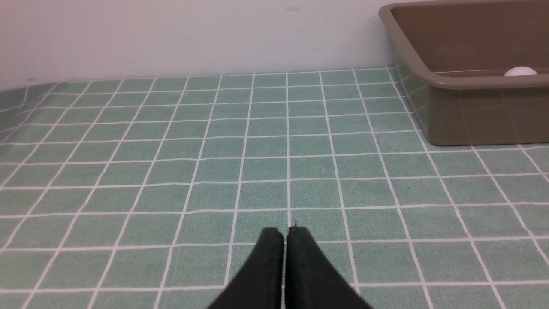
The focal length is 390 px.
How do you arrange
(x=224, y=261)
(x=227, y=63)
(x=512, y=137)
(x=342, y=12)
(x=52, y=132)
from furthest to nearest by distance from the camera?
(x=227, y=63)
(x=342, y=12)
(x=52, y=132)
(x=512, y=137)
(x=224, y=261)

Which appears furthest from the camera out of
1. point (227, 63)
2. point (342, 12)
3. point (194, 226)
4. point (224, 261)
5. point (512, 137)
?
point (227, 63)

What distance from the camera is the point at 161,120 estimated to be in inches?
18.58

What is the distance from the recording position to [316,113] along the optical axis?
0.476m

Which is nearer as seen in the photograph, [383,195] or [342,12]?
[383,195]

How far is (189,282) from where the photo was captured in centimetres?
28.9

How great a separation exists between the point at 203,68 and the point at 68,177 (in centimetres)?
25.5

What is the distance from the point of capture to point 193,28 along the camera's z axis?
0.529 metres

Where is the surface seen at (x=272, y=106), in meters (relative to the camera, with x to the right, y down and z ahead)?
(-0.005, -0.068, 0.494)

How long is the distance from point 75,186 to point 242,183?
16.3 cm

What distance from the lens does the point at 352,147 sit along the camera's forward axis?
0.417 metres

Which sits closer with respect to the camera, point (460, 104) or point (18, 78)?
point (460, 104)

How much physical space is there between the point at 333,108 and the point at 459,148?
15.2 centimetres

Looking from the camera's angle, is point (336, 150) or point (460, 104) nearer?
point (460, 104)

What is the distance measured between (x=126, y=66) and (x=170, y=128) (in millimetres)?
169

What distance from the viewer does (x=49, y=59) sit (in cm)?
55.0

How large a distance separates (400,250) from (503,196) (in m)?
0.122

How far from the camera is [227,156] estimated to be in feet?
1.347

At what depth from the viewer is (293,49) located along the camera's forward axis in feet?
1.809

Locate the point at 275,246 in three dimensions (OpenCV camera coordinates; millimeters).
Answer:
(0, 22, 100)

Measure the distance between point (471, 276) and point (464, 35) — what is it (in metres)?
0.346

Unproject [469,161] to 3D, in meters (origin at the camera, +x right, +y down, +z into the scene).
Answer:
(0.196, 0.002, 0.393)

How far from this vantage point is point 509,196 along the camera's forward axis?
1.154 feet
